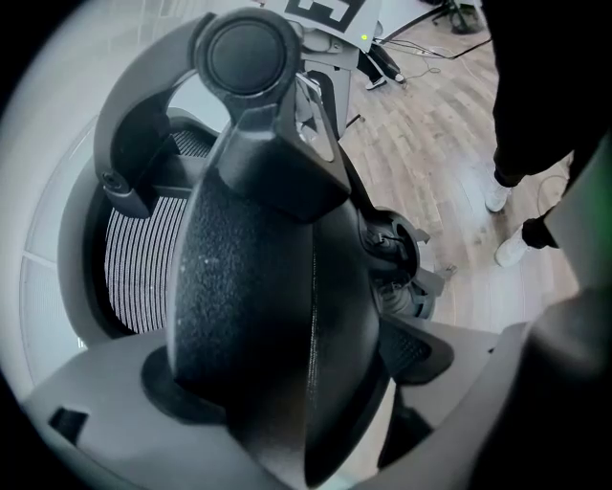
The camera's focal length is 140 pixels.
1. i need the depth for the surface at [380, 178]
The surface at [380, 178] lies at roughly 109.1cm from the camera.
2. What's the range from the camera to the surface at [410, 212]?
The depth of the surface at [410, 212] is 85.6cm.
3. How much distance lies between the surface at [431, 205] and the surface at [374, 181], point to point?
The distance separating the surface at [431, 205] and the surface at [374, 181] is roughly 54.4cm.
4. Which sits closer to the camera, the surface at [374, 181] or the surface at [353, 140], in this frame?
Of the surface at [374, 181] and the surface at [353, 140], the lower depth value goes to the surface at [374, 181].
